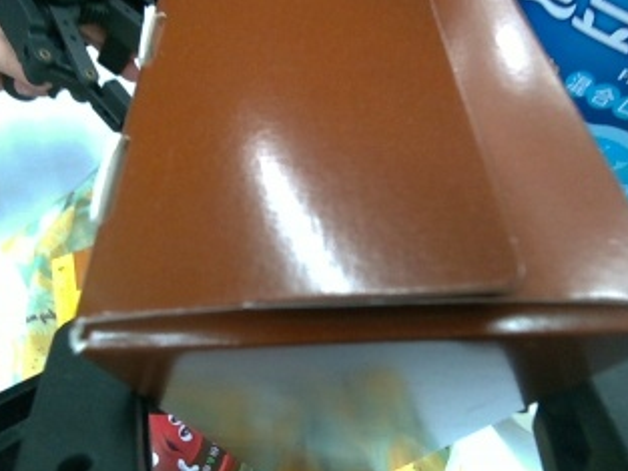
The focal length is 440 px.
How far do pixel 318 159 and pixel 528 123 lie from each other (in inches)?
1.21

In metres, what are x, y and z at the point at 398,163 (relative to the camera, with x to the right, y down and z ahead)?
(0.011, -0.009, 0.056)

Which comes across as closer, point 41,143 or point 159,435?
point 159,435

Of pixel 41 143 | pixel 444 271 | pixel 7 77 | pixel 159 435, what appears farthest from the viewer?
pixel 41 143

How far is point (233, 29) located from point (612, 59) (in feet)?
0.863

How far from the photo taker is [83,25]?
0.271 m

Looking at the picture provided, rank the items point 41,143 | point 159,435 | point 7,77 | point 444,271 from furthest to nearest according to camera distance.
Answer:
1. point 41,143
2. point 7,77
3. point 159,435
4. point 444,271

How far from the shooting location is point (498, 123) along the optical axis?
6.2 cm

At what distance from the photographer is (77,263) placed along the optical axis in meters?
0.217

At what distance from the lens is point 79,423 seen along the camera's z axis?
0.062 m

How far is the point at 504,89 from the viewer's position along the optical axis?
6.5 cm

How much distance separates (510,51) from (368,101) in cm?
2.7

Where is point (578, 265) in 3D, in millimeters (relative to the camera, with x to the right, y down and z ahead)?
(30, 3, 50)

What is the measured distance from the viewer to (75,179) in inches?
15.58

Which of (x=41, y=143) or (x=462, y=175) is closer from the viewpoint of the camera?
(x=462, y=175)

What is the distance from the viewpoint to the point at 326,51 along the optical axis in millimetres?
68

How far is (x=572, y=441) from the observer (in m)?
0.071

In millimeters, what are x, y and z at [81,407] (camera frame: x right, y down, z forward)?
(-35, 26, 64)

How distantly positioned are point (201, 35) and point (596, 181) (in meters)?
0.062

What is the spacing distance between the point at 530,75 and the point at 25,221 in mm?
420

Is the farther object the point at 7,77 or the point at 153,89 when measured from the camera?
the point at 7,77

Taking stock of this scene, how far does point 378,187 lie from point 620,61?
0.270m

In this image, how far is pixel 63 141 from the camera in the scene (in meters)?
0.423
